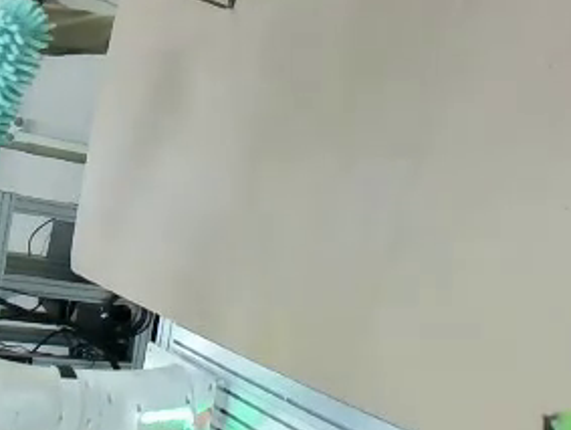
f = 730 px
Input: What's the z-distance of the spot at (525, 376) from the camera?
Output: 44.4 cm.
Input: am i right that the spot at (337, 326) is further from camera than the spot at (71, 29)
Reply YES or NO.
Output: NO.
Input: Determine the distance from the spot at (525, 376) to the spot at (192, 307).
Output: 45.4 cm.
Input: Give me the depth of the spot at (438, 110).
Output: 54.4 cm.
